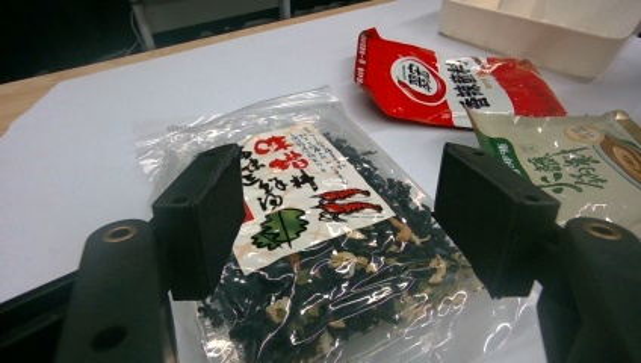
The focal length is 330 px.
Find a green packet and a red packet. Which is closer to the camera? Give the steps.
Green packet: pixel (581, 165), depth ≈ 26.1 cm
Red packet: pixel (445, 83), depth ≈ 36.5 cm
Compare the depths: 26.1 < 36.5
Answer: green packet
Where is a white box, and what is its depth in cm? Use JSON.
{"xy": [545, 29], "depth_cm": 37.9}
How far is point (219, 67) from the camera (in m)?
0.397
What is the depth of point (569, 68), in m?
0.386
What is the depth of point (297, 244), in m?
0.182
